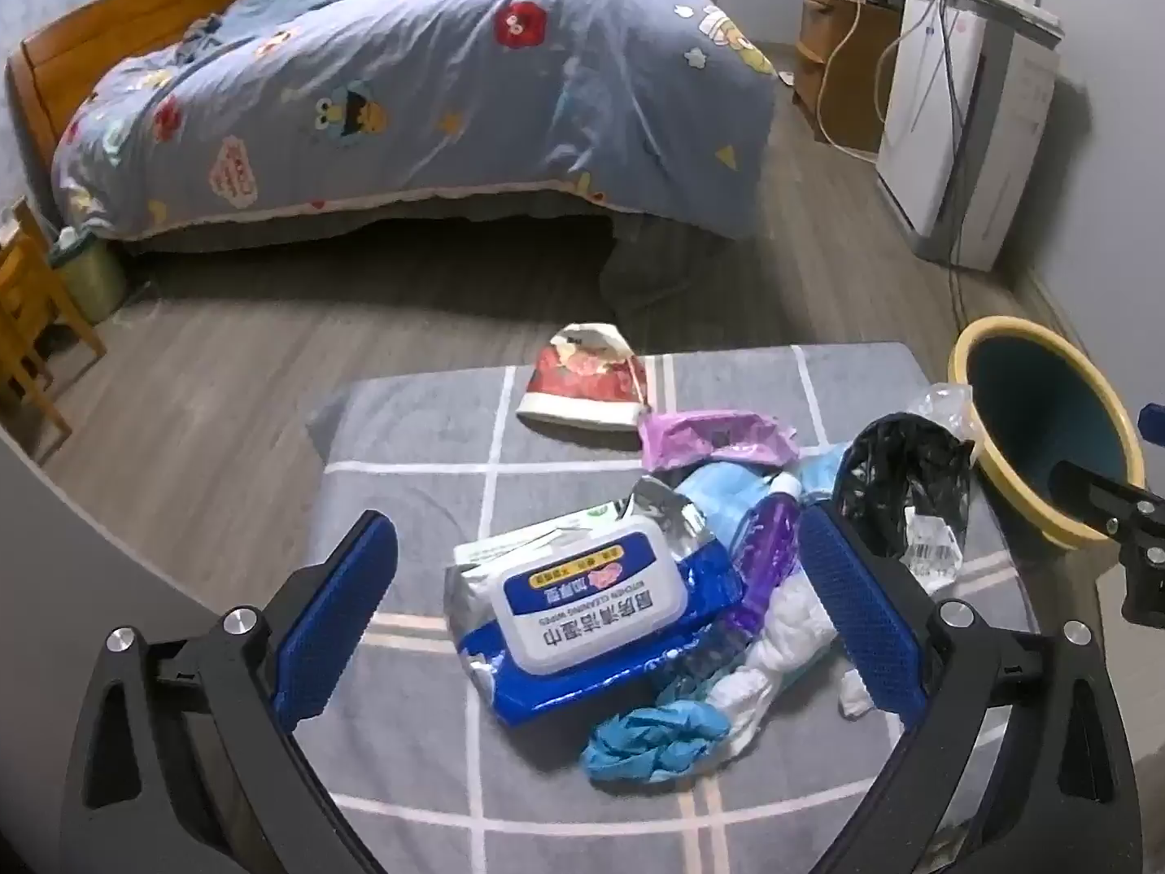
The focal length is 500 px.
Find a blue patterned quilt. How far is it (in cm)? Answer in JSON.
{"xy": [579, 60], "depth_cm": 57.7}
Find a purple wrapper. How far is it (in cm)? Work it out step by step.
Position in the image: (674, 439)
Edges: (641, 441), (794, 437)
Size in pixels = √((794 - 641)² + (441 - 437)²) = 153 px
Physical size ≈ 10.7 cm
Distance = focal length · physical size / size in pixels = 500 · 10.7 / 153 = 35.0 cm
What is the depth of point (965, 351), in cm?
36.9
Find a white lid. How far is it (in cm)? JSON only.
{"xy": [787, 482], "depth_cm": 31.7}
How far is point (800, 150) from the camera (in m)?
1.349
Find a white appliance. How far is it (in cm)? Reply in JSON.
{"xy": [954, 167], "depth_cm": 77.1}
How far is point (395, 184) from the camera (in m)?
0.735
